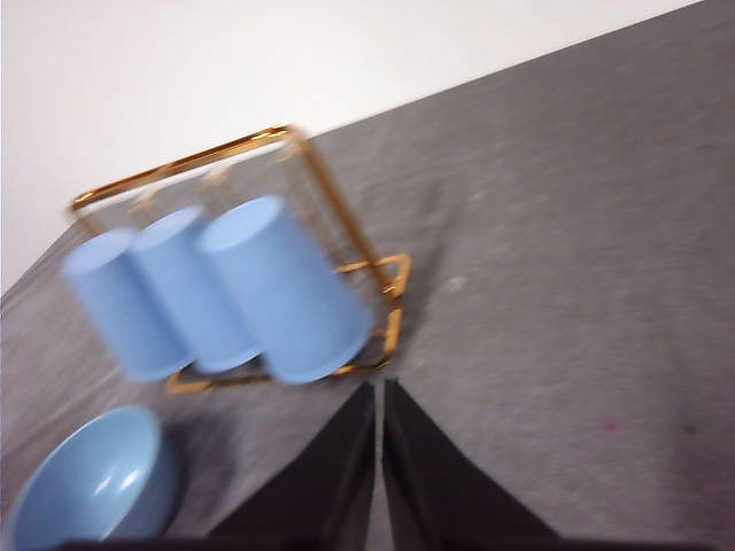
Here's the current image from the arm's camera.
Input: What distance separates the point at x=107, y=335 from the camera?
Options: 1957 mm | 902 mm | 4248 mm | 416 mm
Output: 416 mm
Input: ok so the point at x=383, y=85 and the cupboard at pixel x=379, y=270, which one is further away from the camera in this shot
Options: the point at x=383, y=85 | the cupboard at pixel x=379, y=270
Output: the point at x=383, y=85
Input: Estimate the distance from the camera to the point at x=662, y=200.
Options: 552 mm | 271 mm | 386 mm
Output: 386 mm
Input: Can you tell how far the point at x=401, y=489 is from the camera?
Options: 95 mm | 222 mm | 145 mm | 62 mm
Output: 95 mm
Input: Compare the point at x=43, y=223 with the point at x=99, y=196: which one is closer to the camera?
Options: the point at x=43, y=223 | the point at x=99, y=196
Output: the point at x=99, y=196
